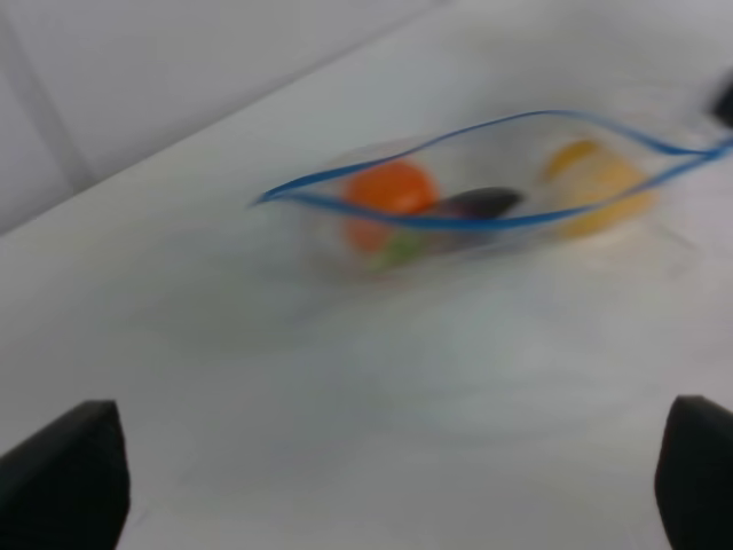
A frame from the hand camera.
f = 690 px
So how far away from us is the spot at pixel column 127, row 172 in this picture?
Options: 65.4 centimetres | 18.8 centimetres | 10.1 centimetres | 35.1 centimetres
65.4 centimetres
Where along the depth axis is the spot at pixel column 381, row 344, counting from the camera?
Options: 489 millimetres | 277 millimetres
489 millimetres
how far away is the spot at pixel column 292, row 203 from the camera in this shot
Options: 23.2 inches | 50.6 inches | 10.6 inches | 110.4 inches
23.2 inches
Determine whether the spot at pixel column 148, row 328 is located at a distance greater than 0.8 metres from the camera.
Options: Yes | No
No
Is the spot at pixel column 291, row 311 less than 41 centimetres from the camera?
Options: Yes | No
No
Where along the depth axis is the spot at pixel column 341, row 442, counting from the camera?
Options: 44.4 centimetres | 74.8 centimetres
44.4 centimetres
